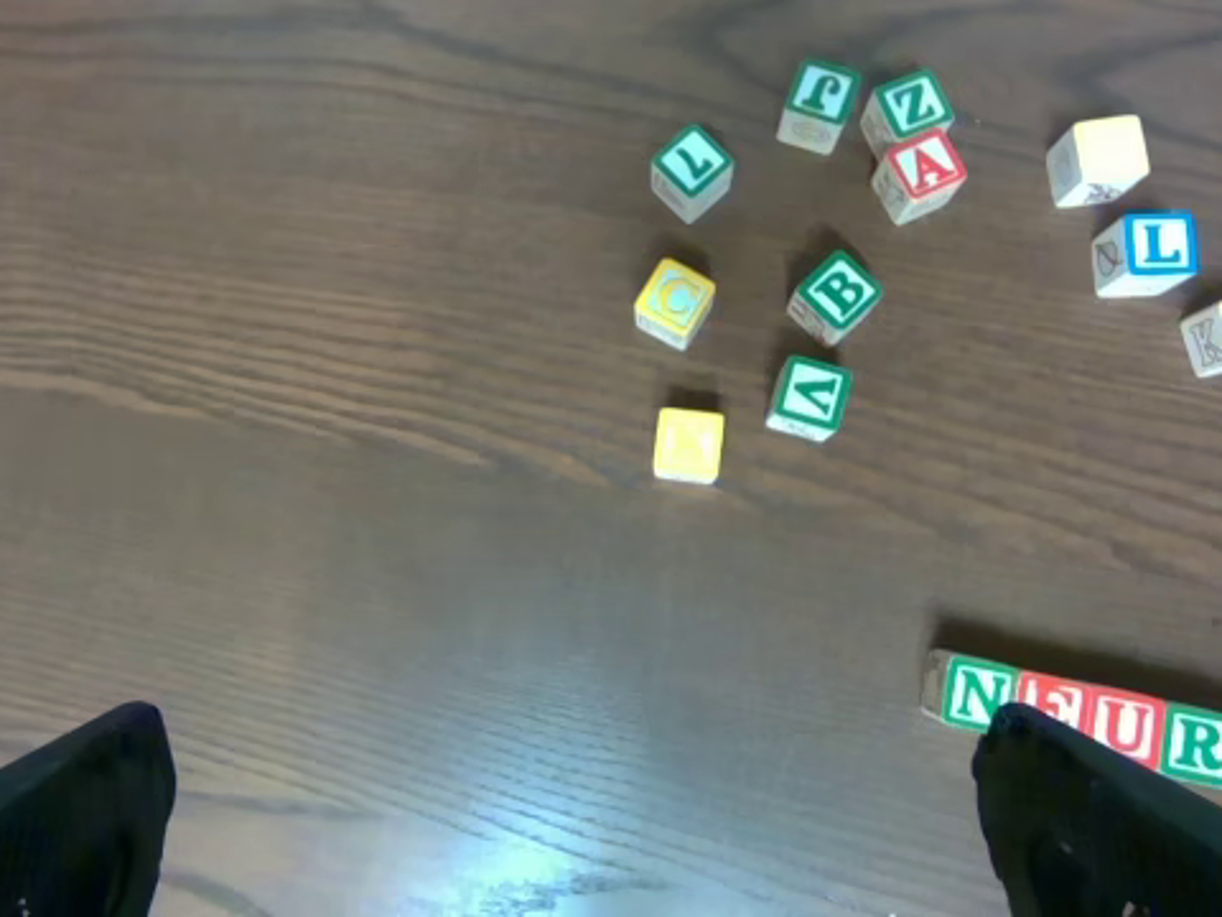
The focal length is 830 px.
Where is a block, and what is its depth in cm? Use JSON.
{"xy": [1101, 154], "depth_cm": 38.5}
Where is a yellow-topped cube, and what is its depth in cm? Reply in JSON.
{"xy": [675, 296], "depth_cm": 39.8}
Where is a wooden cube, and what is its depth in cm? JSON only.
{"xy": [693, 166], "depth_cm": 40.6}
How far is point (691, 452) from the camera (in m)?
0.387
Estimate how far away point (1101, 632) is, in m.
0.385
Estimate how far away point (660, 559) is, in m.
0.412
